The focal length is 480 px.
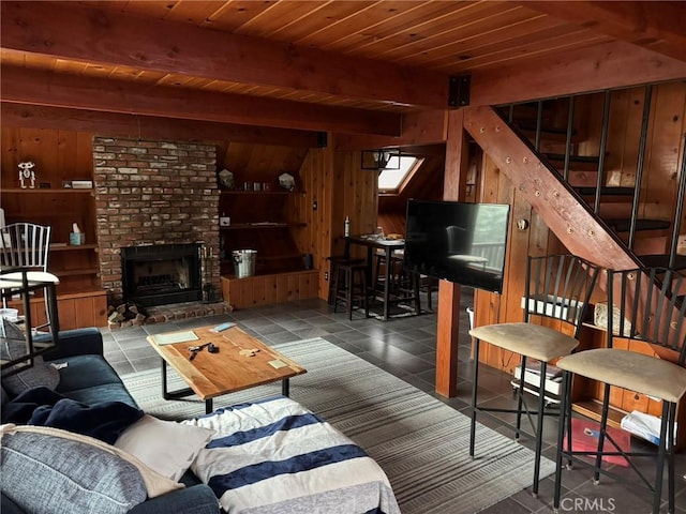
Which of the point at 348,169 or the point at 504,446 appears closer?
the point at 504,446

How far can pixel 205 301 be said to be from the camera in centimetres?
611

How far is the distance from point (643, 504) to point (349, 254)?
457cm

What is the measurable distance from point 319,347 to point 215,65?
2.95 m

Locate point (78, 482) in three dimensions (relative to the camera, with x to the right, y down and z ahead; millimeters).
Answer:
(-734, 627, 1337)

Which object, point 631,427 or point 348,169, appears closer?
point 631,427

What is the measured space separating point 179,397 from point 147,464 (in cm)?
193

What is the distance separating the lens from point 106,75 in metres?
3.33

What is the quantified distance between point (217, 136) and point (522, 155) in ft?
12.6

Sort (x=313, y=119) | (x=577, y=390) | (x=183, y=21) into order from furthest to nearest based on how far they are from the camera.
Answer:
1. (x=313, y=119)
2. (x=577, y=390)
3. (x=183, y=21)

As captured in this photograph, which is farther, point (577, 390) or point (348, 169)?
point (348, 169)

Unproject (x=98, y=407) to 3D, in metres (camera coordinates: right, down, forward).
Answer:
(-0.91, 0.56, 1.79)

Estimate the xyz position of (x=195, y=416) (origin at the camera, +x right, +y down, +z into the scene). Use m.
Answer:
(-1.00, 1.08, 3.28)

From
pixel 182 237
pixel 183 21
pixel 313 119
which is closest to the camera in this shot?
pixel 183 21

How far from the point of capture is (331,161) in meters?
6.29

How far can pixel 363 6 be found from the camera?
2027 mm

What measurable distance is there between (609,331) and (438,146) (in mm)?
4829

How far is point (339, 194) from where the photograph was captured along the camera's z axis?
21.2ft

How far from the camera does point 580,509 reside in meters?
2.35

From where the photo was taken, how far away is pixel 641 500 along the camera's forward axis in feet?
7.97

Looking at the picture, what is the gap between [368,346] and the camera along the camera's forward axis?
4762 mm

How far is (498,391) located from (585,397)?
23.6 inches

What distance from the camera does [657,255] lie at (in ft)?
10.1
